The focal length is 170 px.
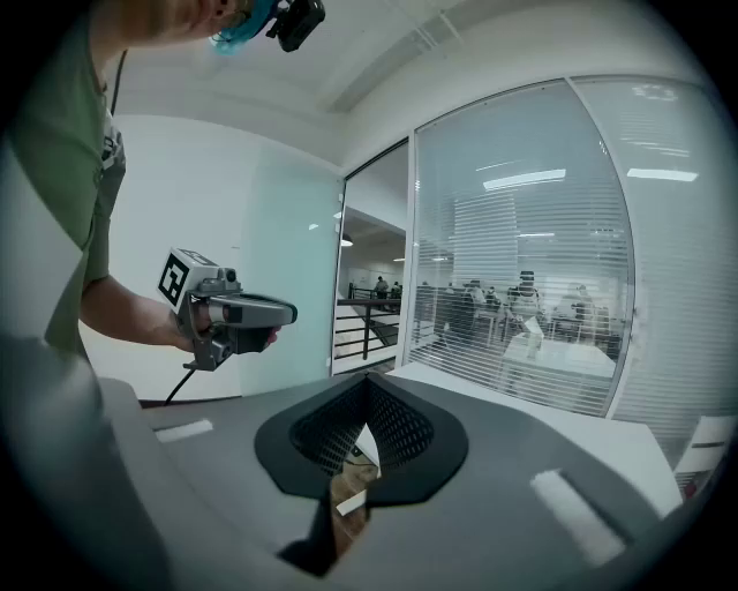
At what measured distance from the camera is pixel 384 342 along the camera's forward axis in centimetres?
284.7

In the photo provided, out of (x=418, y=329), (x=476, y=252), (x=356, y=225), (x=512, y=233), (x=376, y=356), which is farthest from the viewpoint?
(x=356, y=225)

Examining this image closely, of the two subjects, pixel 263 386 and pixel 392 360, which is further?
pixel 392 360

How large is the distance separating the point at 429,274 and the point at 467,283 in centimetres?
21.9

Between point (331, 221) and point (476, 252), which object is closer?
point (476, 252)

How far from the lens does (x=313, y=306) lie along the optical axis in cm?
155.7

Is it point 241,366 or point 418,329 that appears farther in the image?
point 241,366

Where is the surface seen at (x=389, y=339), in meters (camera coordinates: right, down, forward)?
(0.319, 0.824, 2.888)

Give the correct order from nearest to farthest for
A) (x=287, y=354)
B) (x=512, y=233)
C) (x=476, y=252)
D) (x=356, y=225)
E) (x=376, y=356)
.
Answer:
1. (x=512, y=233)
2. (x=476, y=252)
3. (x=287, y=354)
4. (x=376, y=356)
5. (x=356, y=225)

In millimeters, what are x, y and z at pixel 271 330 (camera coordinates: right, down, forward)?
(-134, 53, 215)

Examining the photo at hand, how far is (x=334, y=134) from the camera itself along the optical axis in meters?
1.181

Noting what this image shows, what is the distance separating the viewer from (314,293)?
1559mm

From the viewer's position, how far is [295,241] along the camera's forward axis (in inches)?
55.42

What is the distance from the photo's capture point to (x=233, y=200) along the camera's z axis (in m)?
1.040

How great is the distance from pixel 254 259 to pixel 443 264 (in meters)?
1.334

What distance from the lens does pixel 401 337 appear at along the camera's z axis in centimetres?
100.7

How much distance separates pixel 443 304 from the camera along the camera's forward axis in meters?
0.862

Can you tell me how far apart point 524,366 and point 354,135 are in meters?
1.933

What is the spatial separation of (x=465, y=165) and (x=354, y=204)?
139.7cm

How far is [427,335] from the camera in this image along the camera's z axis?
0.916 metres

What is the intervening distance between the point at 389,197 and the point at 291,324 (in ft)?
6.669

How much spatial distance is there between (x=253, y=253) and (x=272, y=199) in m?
0.481

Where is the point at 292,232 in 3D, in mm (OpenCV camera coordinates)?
(-669, -504, 1381)
